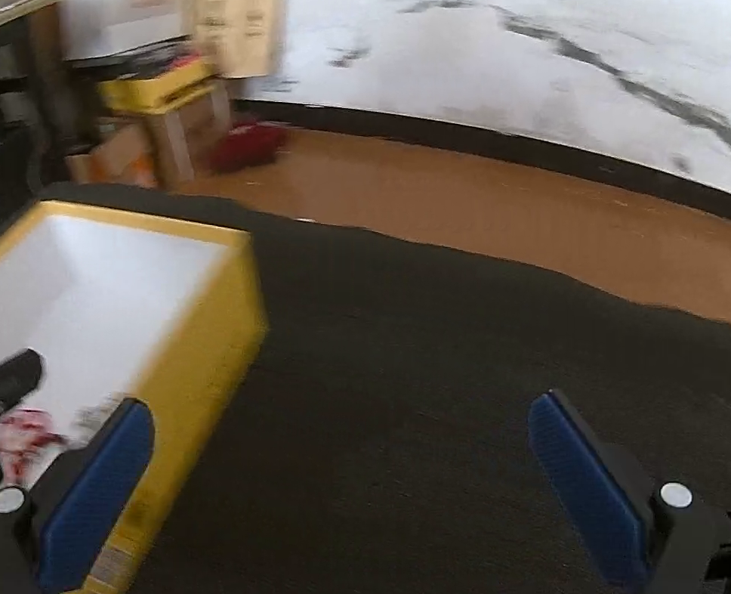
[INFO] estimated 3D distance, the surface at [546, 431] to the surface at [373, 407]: 26.4 centimeters
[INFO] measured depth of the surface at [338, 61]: 148.3 centimeters
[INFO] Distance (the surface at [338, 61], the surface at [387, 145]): 35.2 centimeters
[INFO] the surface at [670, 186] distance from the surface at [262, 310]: 152.6 centimeters
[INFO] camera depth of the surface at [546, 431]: 10.1 centimeters
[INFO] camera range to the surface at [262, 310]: 43.0 centimeters
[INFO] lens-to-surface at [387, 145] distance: 160.3 centimeters
